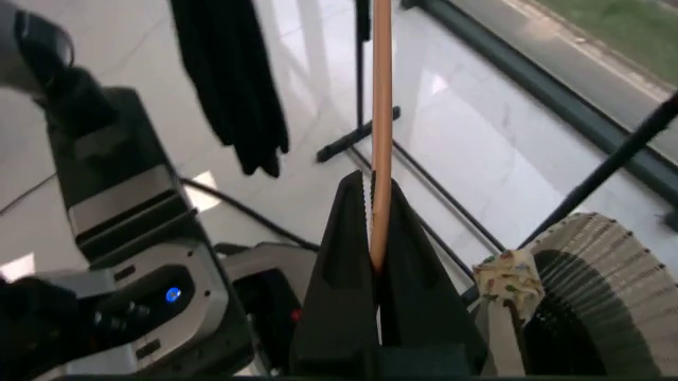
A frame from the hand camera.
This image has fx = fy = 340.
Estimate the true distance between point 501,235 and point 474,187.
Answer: 18.4 centimeters
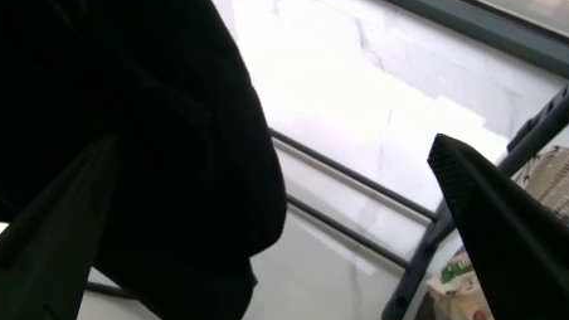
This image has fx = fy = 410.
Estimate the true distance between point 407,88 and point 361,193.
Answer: 33.1 centimeters
